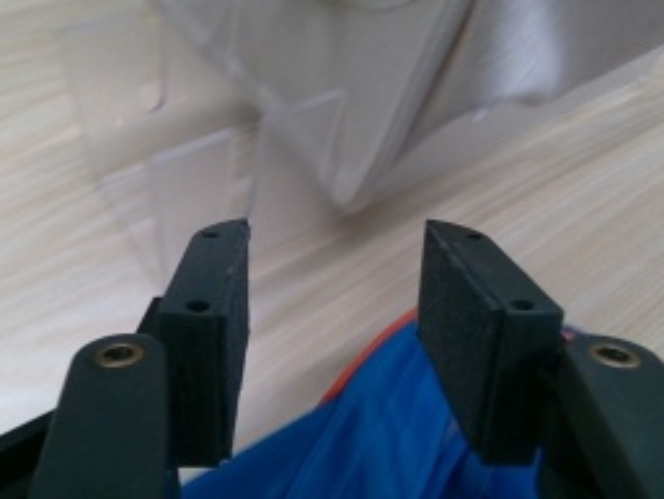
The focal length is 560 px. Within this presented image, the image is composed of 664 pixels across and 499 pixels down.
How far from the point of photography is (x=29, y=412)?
164mm

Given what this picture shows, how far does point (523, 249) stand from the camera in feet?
0.780

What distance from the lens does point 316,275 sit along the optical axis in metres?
0.212

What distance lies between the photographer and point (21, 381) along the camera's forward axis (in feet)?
0.555

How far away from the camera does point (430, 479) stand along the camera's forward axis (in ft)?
0.460

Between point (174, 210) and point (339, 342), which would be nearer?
point (174, 210)

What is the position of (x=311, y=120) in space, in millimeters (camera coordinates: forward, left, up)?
(174, 7, 40)

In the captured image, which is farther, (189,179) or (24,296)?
(24,296)

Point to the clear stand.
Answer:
(189,177)

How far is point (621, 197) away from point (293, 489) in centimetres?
21.4

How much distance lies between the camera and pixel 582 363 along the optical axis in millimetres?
73

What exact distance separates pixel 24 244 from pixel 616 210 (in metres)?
0.250

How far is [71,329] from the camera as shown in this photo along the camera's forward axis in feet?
0.599

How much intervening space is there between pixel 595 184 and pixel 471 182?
6.2 centimetres

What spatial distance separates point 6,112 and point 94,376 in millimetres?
219

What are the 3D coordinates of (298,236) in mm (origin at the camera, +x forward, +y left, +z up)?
(221, 14, 5)

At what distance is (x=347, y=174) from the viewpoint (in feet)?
0.610

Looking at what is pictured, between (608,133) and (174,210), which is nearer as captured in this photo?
(174,210)
